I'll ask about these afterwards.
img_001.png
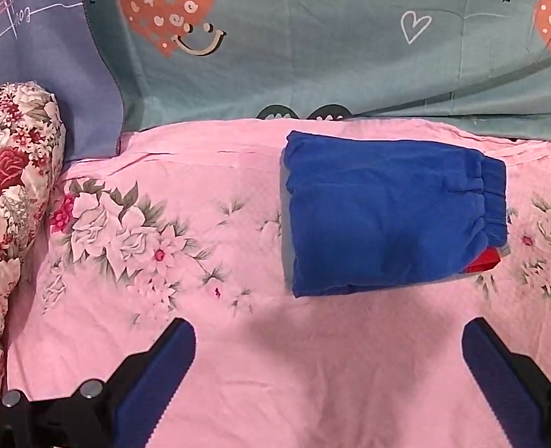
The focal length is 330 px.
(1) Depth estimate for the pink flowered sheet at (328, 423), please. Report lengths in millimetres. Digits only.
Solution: 250
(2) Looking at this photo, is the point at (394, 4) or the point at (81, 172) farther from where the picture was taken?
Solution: point at (81, 172)
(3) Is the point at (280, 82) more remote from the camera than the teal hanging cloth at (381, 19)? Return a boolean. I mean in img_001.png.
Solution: True
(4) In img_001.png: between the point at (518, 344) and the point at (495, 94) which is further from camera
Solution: point at (495, 94)
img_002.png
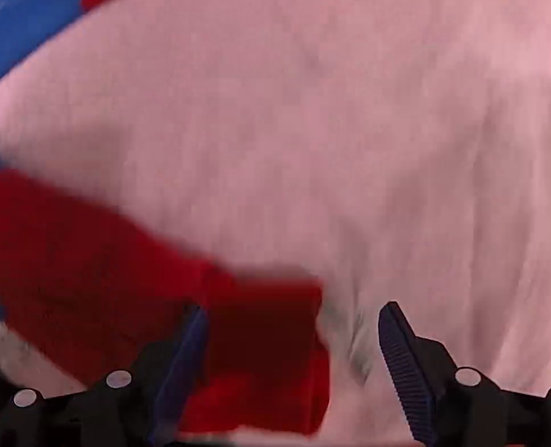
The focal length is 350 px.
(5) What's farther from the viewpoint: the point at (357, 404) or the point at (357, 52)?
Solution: point at (357, 52)
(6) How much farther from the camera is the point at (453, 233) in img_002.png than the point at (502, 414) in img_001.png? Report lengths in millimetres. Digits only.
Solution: 92
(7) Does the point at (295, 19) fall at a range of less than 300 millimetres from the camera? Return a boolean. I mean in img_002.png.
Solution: True
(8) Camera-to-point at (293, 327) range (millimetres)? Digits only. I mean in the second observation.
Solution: 168
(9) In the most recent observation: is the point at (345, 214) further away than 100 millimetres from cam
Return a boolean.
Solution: True
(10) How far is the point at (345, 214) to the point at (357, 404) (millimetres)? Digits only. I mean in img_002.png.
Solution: 99
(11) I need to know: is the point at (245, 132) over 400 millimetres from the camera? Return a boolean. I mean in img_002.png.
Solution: False
